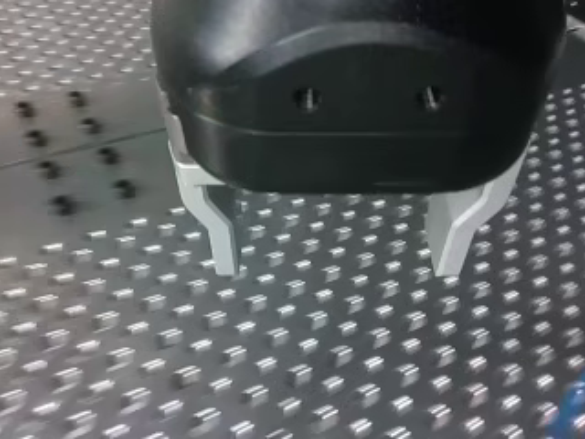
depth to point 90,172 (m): 0.299
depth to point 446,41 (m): 0.070
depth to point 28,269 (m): 0.248
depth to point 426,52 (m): 0.071
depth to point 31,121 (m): 0.326
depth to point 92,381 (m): 0.213
